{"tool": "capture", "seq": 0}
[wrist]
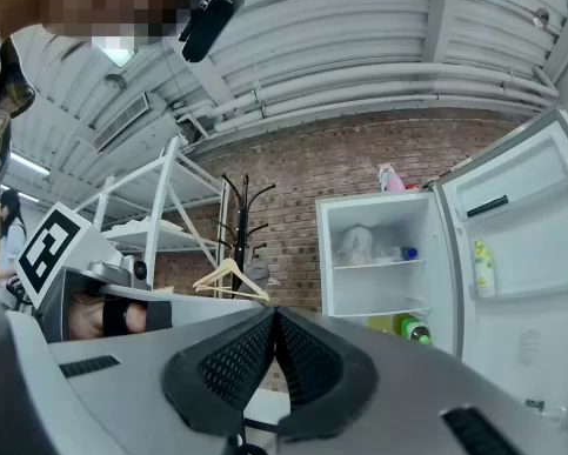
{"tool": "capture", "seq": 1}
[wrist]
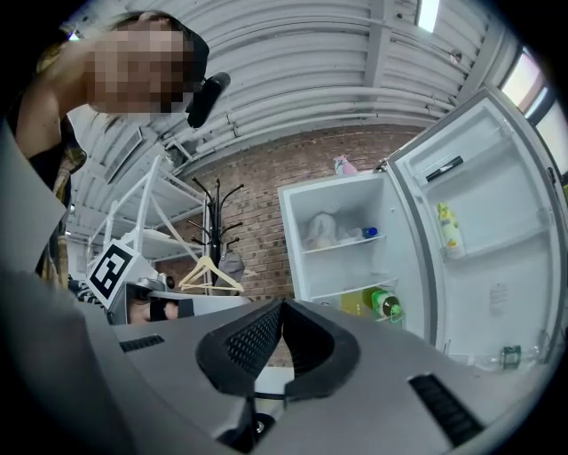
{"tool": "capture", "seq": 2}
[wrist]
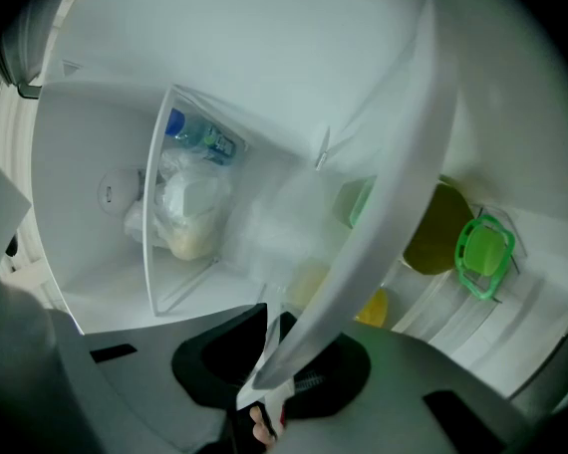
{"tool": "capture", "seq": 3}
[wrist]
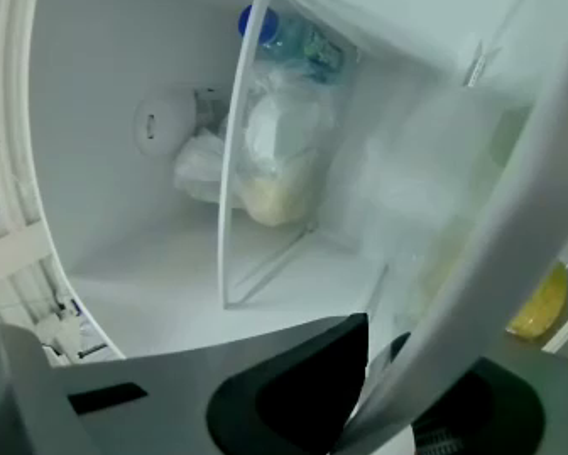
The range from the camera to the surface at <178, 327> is 36.3 cm.
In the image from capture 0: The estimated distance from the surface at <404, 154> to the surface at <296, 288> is 127.2 cm.
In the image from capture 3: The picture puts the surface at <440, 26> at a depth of 13.9 cm.
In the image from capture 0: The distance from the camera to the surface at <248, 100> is 118.3 cm.
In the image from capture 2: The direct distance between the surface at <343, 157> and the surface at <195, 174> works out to 25.4 cm.
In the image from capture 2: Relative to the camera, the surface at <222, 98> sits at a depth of 13.9 cm.
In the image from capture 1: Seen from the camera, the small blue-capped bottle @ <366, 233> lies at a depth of 61.9 cm.
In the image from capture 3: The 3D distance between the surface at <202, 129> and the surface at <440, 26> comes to 38.7 cm.
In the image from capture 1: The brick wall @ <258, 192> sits 119.4 cm from the camera.
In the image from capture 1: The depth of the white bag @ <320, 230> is 70.6 cm.
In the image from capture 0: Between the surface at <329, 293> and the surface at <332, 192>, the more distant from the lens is the surface at <332, 192>.
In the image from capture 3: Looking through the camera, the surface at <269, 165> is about 35.0 cm away.
